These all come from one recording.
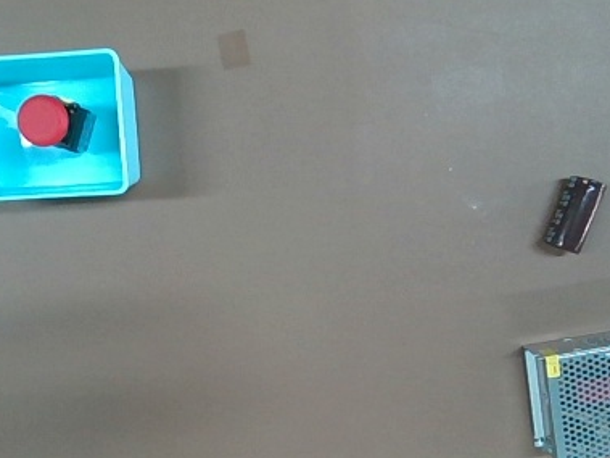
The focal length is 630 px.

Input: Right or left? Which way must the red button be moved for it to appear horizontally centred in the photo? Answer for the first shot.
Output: right
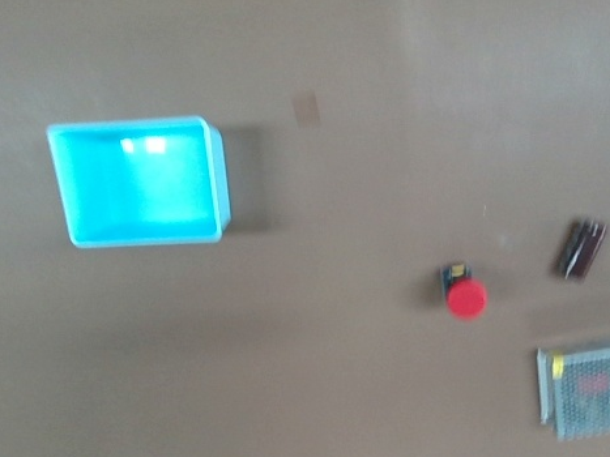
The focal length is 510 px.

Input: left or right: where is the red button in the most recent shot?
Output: right
